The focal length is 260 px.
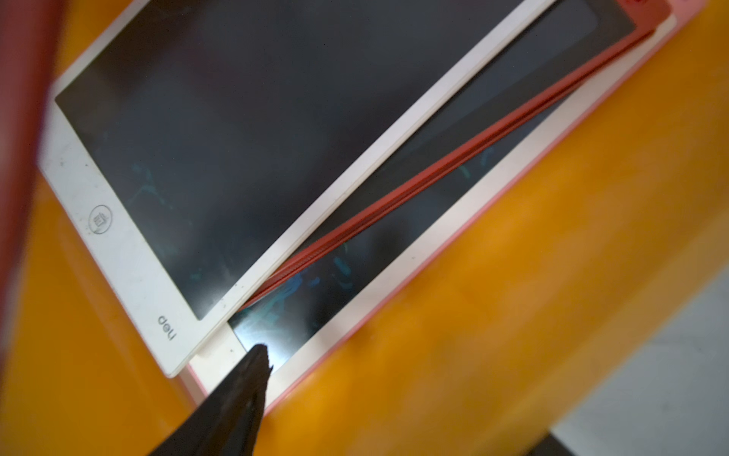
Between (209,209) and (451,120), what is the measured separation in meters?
0.103

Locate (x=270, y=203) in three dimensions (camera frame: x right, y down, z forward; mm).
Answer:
(-35, -6, 103)

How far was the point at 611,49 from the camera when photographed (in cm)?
9.1

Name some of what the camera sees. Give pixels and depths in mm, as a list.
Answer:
- bottom tablet (355, 276): 101 mm

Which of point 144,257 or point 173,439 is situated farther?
point 144,257

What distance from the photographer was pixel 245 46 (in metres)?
0.112

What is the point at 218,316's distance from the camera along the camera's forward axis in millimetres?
100

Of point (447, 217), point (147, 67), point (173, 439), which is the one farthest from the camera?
point (147, 67)

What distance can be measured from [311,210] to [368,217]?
0.074ft

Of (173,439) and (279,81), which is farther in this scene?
(279,81)

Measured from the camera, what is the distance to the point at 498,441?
7.6 centimetres

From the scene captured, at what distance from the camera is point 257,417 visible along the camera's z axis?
89 millimetres

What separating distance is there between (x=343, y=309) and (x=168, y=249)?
0.077 m

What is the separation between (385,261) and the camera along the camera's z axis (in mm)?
99

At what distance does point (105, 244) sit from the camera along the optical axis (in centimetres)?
11.0

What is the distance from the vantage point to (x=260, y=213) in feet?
0.337

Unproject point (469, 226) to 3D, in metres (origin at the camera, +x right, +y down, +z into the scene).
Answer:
(0.043, 0.003, 0.098)
